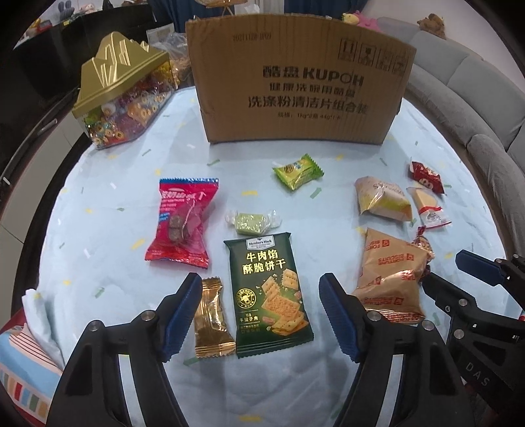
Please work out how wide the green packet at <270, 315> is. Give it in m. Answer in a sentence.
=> The estimated width of the green packet at <270, 315> is 0.046 m.
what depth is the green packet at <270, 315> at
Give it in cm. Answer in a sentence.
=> The green packet at <270, 315> lies at roughly 12.5 cm from the camera.
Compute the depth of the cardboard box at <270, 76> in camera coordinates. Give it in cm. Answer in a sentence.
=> From the lens, the cardboard box at <270, 76> is about 15.3 cm away.
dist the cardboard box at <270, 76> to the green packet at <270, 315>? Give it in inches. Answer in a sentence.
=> Measured point to point, the cardboard box at <270, 76> and the green packet at <270, 315> are 7.9 in apart.
